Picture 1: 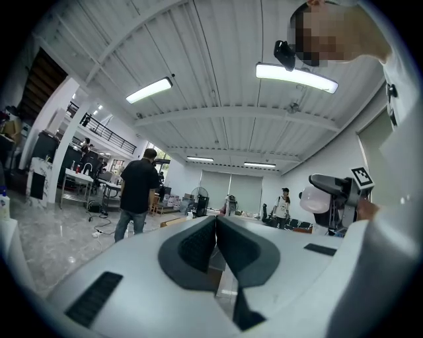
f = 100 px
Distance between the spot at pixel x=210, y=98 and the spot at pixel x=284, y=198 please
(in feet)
10.5
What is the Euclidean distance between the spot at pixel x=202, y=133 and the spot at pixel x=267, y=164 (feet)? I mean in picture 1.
8.2
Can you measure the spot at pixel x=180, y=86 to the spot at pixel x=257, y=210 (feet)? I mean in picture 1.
17.8
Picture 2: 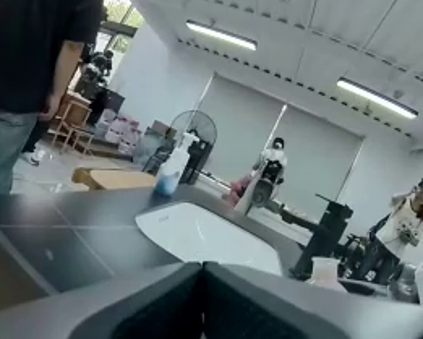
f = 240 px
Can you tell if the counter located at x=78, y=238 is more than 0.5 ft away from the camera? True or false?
true
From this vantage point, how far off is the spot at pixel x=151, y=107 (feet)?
15.7
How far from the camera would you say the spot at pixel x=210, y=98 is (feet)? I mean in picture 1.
5.6
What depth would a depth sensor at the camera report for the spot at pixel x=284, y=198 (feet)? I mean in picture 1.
8.2
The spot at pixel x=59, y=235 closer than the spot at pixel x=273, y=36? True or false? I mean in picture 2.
true
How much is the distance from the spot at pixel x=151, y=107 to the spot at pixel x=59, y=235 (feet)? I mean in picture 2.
15.9
